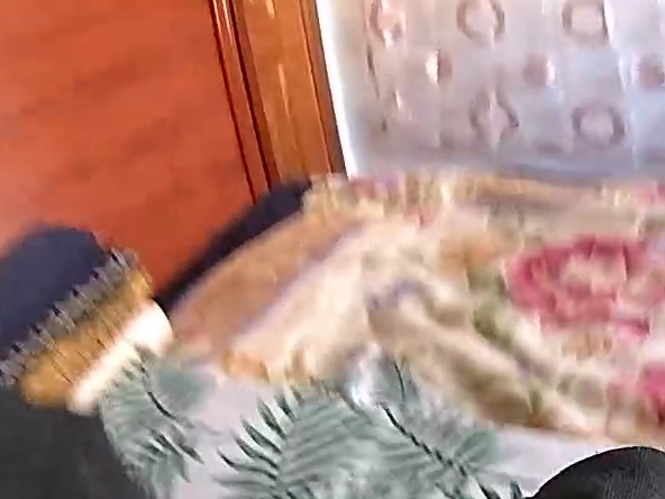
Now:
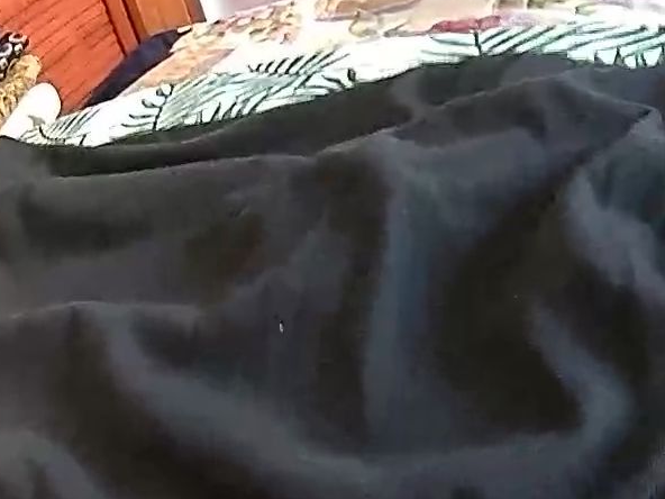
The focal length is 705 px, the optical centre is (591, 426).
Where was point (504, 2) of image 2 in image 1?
[652, 226]
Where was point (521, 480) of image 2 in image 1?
out of view
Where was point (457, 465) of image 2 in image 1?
out of view
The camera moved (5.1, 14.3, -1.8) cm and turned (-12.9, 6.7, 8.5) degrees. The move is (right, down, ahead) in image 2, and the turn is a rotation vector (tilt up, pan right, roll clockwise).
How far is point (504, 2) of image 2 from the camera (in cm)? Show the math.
Same point in image 1: (652, 226)
Lens distortion: too large to triangulate
Depth by eye ≈ 102.3 cm
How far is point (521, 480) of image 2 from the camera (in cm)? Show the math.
Same point in image 1: out of view, so can't triangulate
Depth by eye ≈ 15.4 cm
